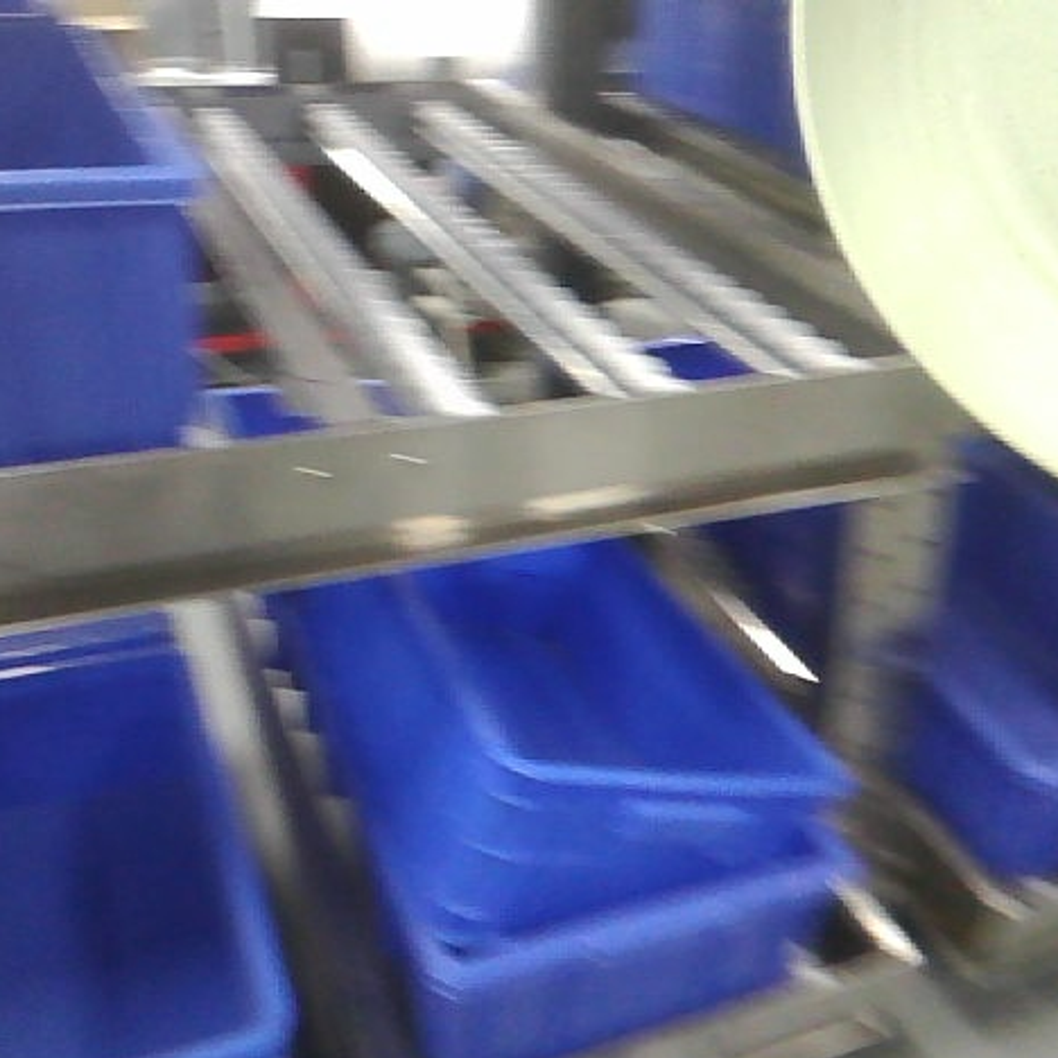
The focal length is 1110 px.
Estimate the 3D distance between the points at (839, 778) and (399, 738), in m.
0.555
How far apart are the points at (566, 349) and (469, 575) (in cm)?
41.1
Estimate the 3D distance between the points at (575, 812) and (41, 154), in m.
0.698
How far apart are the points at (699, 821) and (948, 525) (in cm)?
75.3
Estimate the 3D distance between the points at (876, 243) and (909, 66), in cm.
4.2
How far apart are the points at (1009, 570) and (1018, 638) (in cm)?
8.7
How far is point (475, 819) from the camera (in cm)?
79.5
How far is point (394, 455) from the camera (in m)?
0.681
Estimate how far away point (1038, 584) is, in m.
1.301
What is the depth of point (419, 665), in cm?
83.4
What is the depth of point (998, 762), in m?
1.018
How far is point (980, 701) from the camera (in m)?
1.289
